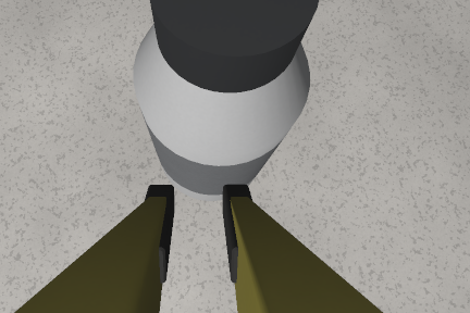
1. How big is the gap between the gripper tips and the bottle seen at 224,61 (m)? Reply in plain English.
The separation between the fingertips and the bottle seen at 224,61 measures 0.058 m.
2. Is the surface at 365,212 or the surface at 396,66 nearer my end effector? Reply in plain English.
When the surface at 365,212 and the surface at 396,66 are compared by distance to the fingertips, the closer is the surface at 365,212.
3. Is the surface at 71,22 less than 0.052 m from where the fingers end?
no
